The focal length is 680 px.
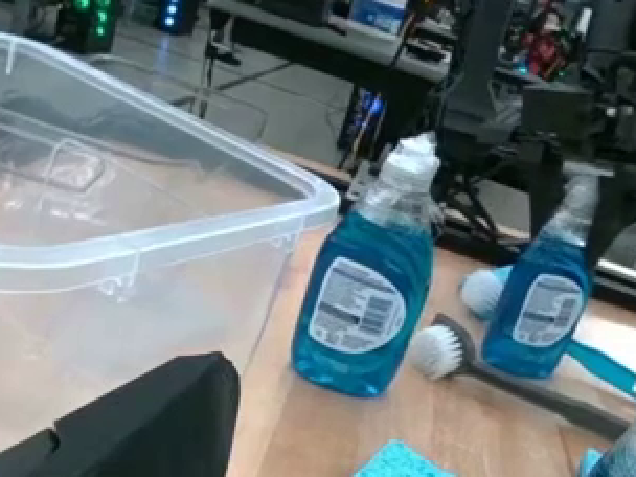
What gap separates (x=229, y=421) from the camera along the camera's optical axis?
0.104 meters

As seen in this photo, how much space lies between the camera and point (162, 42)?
446.3cm

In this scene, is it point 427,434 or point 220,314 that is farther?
point 427,434

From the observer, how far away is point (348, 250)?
406 millimetres

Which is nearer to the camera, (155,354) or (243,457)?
(155,354)

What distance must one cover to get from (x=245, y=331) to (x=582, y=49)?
0.336 meters

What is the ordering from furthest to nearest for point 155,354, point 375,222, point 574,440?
point 574,440 → point 375,222 → point 155,354

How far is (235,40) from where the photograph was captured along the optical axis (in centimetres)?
127.0

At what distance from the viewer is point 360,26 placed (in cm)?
144.9

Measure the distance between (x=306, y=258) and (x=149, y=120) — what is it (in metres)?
0.278

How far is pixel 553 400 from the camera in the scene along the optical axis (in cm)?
46.9

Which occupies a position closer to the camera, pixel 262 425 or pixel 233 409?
pixel 233 409

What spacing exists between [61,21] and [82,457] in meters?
4.393

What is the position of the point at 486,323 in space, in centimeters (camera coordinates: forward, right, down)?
(59.2, 15.1, 7.6)

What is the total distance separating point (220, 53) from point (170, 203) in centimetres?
104.7

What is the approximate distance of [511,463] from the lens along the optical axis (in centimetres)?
40.7

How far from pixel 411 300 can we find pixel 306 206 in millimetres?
152

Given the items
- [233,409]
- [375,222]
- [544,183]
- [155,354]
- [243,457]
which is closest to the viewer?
[233,409]

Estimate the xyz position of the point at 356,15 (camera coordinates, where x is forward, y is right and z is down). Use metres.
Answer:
(1.498, 0.089, -0.493)

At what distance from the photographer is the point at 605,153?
453 millimetres

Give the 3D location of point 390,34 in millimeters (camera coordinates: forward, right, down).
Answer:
(1464, 159, -443)

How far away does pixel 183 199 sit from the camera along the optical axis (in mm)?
363

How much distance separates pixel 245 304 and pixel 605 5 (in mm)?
350
